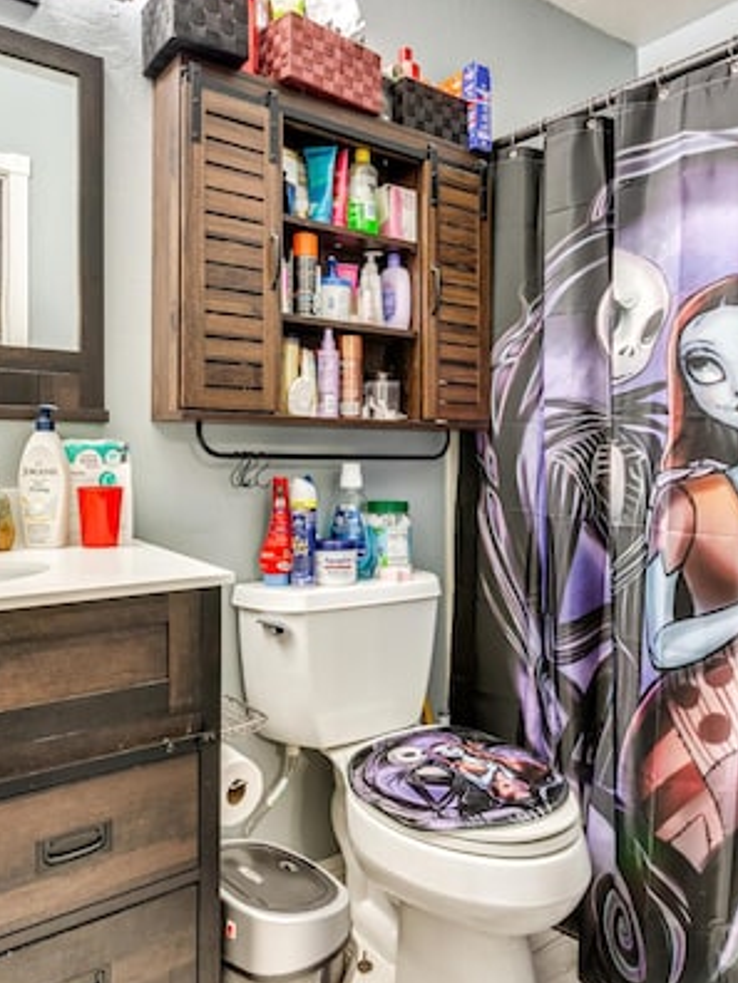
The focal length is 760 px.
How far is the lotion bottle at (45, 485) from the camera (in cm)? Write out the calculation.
Edge pixels: (42, 404), (41, 549)
Physical size ≈ 25.8 cm
Size in the image = √((42 − 41)² + (549 − 404)²) = 145 px
Depth = focal length × physical size / size in the image = 760 × 25.8 / 145 = 135.2 cm
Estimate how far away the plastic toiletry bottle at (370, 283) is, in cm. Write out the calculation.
Edge pixels: (367, 251), (370, 324)
Physical size ≈ 16.9 cm
Size in the image = √((370 − 367)² + (324 − 251)²) = 73 px
Depth = focal length × physical size / size in the image = 760 × 16.9 / 73 = 175.9 cm
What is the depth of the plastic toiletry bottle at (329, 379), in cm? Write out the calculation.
Edge pixels: (328, 328), (328, 418)
Physical size ≈ 19.9 cm
Size in the image = 418 − 328 = 90 px
Depth = focal length × physical size / size in the image = 760 × 19.9 / 90 = 168.0 cm
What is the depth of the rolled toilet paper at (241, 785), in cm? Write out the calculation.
Edge pixels: (232, 745), (232, 828)
Physical size ≈ 14.4 cm
Size in the image = 828 − 745 = 83 px
Depth = focal length × physical size / size in the image = 760 × 14.4 / 83 = 131.9 cm
